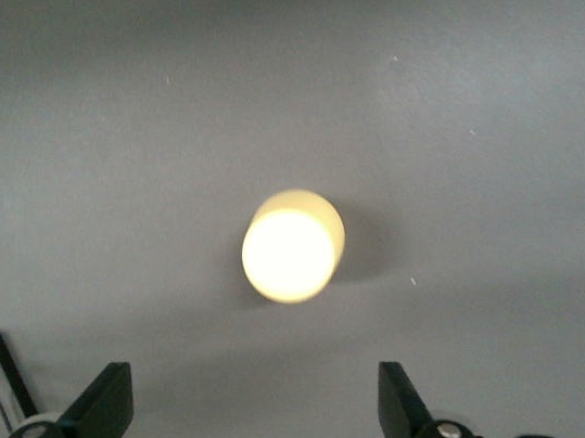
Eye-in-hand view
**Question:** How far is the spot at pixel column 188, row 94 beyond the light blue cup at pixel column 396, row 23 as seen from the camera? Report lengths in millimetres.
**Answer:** I can't find the light blue cup in this picture.

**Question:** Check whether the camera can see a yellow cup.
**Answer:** Yes.

